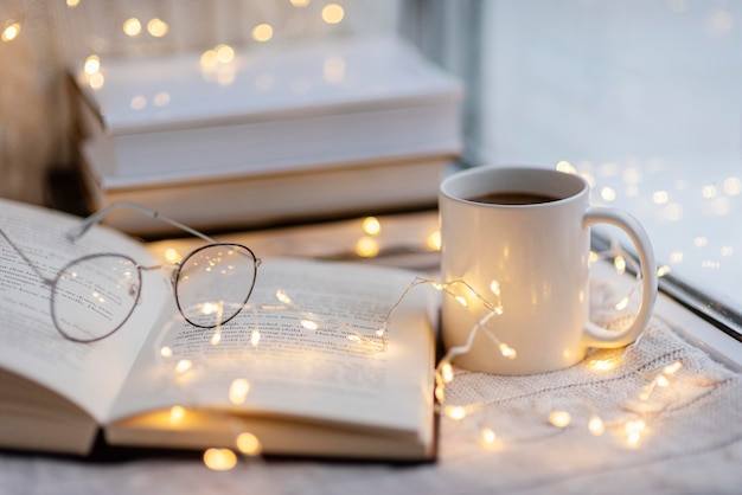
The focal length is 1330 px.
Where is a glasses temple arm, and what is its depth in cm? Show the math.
Pixel: (130, 206)
Edge pixels: (70, 229), (216, 240)
Apparent size = sqrt((216 - 70)**2 + (240 - 229)**2) = 146 px
Actual size ~ 8.2 cm
Distance = focal length * actual size / apparent size = 1330 * 8.2 / 146 = 74.7 cm
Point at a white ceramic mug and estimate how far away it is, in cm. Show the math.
Pixel: (529, 269)
Edge pixels: (486, 167), (567, 366)
Apparent size = sqrt((567 - 486)**2 + (366 - 167)**2) = 215 px
Actual size ~ 10.8 cm
Distance = focal length * actual size / apparent size = 1330 * 10.8 / 215 = 66.8 cm
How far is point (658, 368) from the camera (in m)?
0.67
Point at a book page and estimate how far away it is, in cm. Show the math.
Pixel: (300, 352)
Edge pixels: (134, 371), (433, 338)
Apparent size = sqrt((433 - 134)**2 + (371 - 338)**2) = 301 px
Actual size ~ 14.7 cm
Distance = focal length * actual size / apparent size = 1330 * 14.7 / 301 = 65.0 cm
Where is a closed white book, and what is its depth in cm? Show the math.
Pixel: (269, 111)
Edge pixels: (84, 126), (461, 94)
Apparent size = sqrt((461 - 84)**2 + (126 - 94)**2) = 378 px
Actual size ~ 24.1 cm
Distance = focal length * actual size / apparent size = 1330 * 24.1 / 378 = 84.8 cm
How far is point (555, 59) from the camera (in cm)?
93.6
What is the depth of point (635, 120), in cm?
87.4
